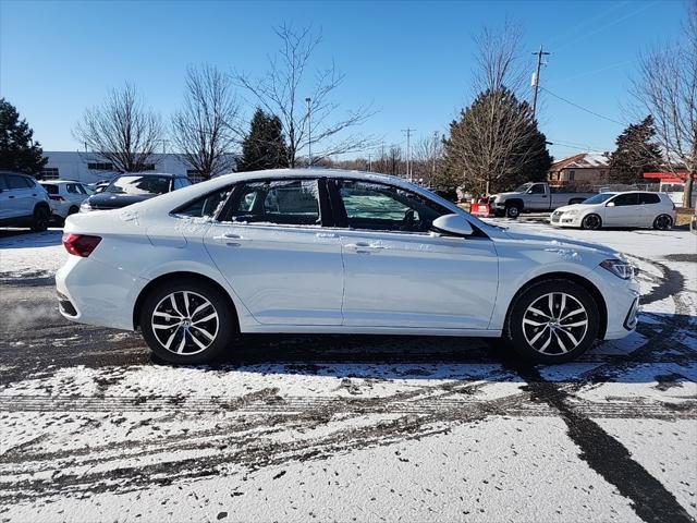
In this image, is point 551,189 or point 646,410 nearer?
point 646,410

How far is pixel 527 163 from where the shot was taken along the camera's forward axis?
31.9 meters

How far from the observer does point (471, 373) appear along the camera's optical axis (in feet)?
11.2

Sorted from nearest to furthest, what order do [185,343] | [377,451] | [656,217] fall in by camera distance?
[377,451] → [185,343] → [656,217]

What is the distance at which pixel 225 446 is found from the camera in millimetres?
2416

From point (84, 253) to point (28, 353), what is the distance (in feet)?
3.98

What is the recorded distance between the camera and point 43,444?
241cm

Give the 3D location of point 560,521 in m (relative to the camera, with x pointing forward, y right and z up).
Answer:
(1.94, 0.99, -1.22)

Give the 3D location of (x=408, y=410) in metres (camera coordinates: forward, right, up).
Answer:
(2.83, 0.41, -1.02)

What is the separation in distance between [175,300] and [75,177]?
197ft

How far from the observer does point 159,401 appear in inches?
114

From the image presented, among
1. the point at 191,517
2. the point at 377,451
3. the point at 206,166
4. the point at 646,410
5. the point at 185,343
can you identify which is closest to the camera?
the point at 191,517

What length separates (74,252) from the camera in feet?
10.9

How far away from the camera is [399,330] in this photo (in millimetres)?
3457

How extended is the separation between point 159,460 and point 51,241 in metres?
10.7

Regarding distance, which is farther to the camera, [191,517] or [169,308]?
[169,308]

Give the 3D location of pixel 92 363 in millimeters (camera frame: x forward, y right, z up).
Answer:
(3510, -2180, -865)

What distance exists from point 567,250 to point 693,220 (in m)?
12.1

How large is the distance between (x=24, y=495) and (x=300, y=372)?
1813mm

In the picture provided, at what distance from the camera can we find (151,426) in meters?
2.60

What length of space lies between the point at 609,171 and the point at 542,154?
3111 centimetres

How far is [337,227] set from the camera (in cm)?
342
